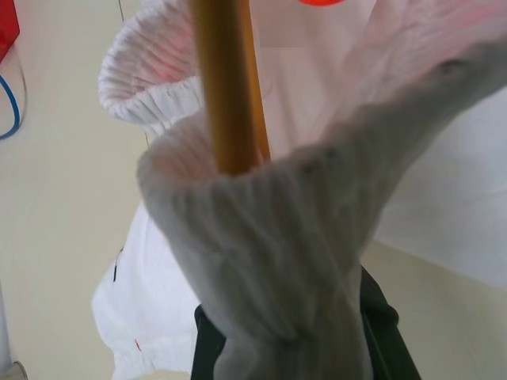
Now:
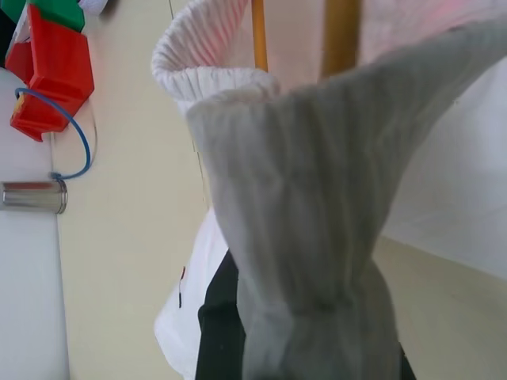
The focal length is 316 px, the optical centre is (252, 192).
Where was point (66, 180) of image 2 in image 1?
out of view
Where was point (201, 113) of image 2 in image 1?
moved
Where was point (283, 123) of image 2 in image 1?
moved
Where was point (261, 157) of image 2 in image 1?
moved
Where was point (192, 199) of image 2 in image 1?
[129, 156]
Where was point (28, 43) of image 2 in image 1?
out of view
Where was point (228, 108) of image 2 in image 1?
moved
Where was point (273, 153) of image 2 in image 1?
moved
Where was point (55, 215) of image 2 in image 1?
out of view
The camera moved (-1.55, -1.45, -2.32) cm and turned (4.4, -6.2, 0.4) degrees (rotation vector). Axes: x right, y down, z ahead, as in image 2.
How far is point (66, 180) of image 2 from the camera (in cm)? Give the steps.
Match in image 1: out of view, so can't triangulate
Depth by eye: about 51.7 cm
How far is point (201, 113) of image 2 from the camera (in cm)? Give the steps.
Match in image 1: it moved, so can't triangulate
Depth by eye: about 7.7 cm
